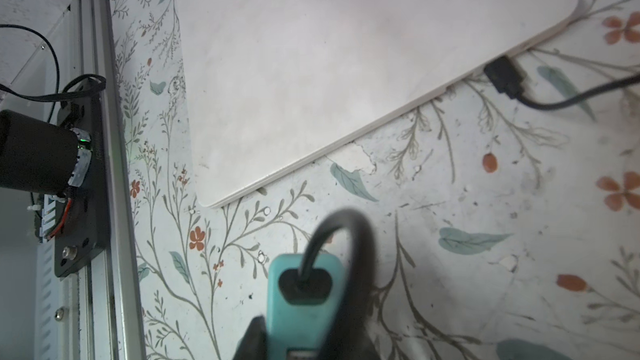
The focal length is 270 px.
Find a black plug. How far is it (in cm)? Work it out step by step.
Location: (500, 69)
Endpoints: (494, 60), (518, 96)
Apparent span = √((518 − 494)² + (96 − 60)²) = 43 px
Actual span ≈ 1.8 cm
Distance = focal length × actual span ÷ apparent span = 270 × 1.8 ÷ 43 = 11.3 cm
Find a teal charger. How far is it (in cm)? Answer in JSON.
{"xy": [300, 312], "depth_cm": 8.4}
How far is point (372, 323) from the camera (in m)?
0.128
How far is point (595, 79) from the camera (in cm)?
11.0
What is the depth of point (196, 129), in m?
0.197
